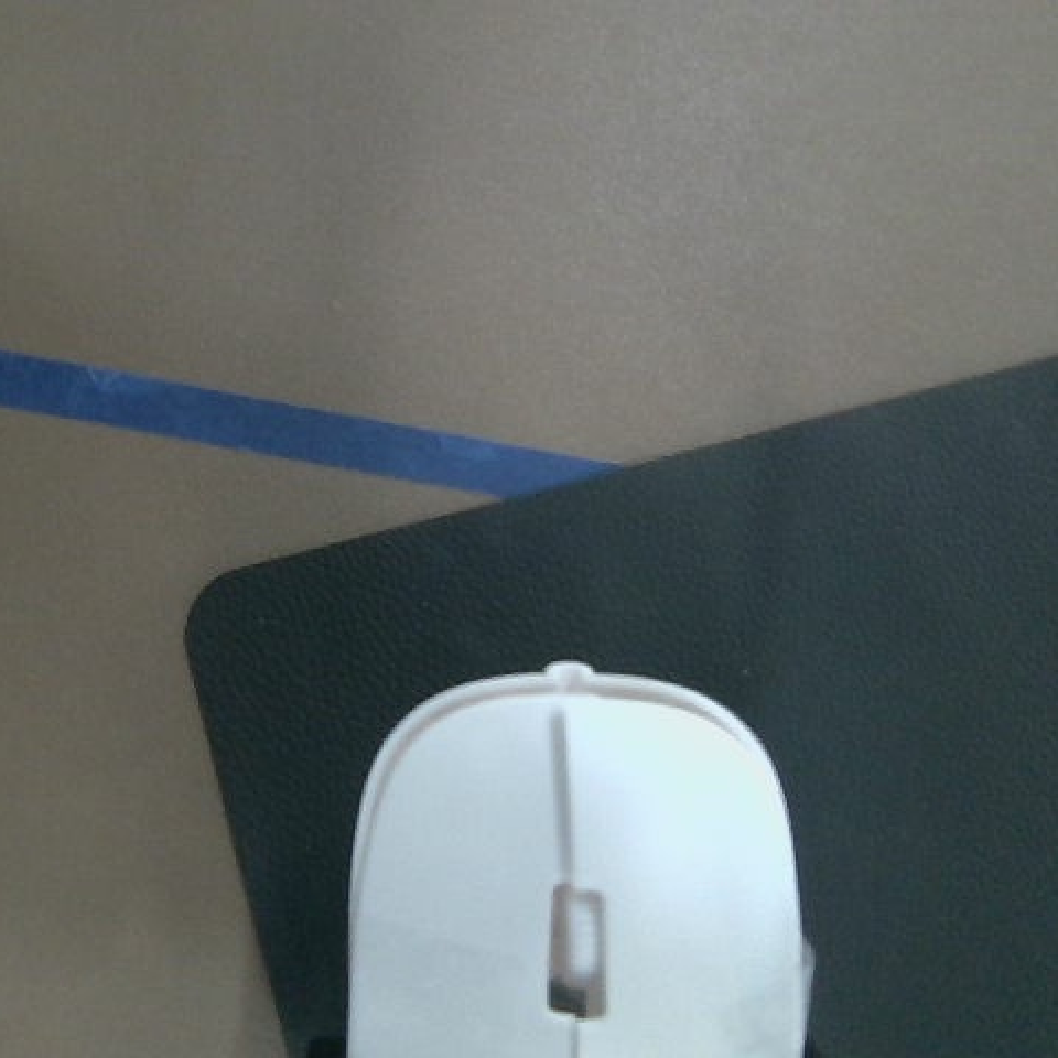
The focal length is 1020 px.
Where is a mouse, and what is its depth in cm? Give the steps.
Location: (574, 858)
Edge pixels: (353, 859), (794, 859)
Size in pixels = 794 − 353 = 441 px
Real size ≈ 6.6 cm
Depth = focal length × real size / size in pixels = 1020 × 6.6 / 441 = 15.3 cm
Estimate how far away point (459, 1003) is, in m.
0.141
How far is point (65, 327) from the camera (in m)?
0.185
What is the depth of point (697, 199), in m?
0.199
